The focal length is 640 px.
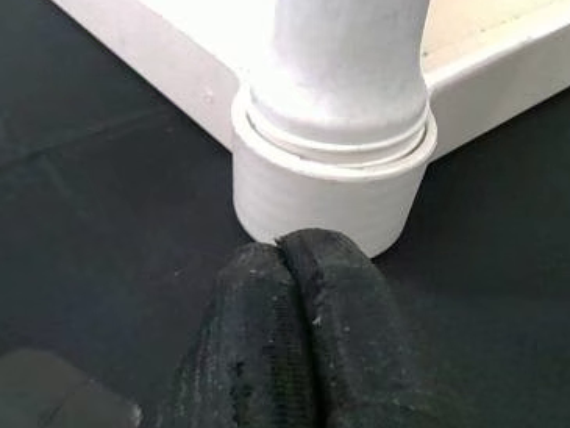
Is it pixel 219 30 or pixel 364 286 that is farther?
pixel 219 30

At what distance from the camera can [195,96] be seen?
20.9 cm

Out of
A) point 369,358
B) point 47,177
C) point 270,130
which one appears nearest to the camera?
point 369,358

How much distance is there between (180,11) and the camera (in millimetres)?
209

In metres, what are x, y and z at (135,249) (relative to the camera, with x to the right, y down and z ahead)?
(-0.043, 0.010, 0.180)

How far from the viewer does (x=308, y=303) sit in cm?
7.6

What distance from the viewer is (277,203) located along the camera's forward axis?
0.16 metres

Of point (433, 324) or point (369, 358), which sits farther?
point (433, 324)

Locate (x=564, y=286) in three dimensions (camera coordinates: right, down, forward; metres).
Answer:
(0.078, 0.020, 0.184)

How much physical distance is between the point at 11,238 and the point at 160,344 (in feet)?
0.19

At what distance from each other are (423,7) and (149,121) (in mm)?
118

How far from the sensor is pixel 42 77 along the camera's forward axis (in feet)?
0.79

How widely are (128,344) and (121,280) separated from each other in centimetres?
2.1

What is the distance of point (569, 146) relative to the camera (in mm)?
234

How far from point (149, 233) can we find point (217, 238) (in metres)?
0.02

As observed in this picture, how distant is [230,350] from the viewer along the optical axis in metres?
0.07

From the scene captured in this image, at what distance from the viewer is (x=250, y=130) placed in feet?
0.52

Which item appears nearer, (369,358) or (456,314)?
(369,358)

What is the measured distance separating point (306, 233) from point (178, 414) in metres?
0.04

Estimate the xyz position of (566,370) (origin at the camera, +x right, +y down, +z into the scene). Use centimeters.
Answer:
(7.0, 3.9, 16.4)

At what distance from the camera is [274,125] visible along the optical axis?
0.502 feet

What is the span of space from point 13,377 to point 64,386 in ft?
0.04

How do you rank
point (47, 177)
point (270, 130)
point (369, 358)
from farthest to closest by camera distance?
point (47, 177), point (270, 130), point (369, 358)
